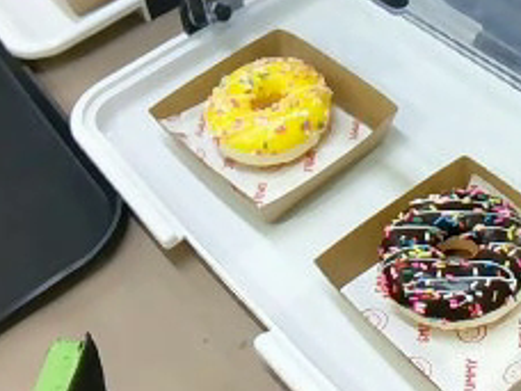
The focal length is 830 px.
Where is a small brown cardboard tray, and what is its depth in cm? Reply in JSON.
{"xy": [273, 188], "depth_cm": 56.7}
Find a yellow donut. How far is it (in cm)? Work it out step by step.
Location: (268, 110)
Opposite edges: (206, 112), (327, 112)
Span in the image = 327 - 206 = 121 px
Physical span ≈ 9.1 cm
Distance from the camera = focal length · physical span / span in the image = 830 · 9.1 / 121 = 62.4 cm
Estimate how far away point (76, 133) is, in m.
0.599
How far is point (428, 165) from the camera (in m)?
0.579
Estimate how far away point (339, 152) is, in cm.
59.0
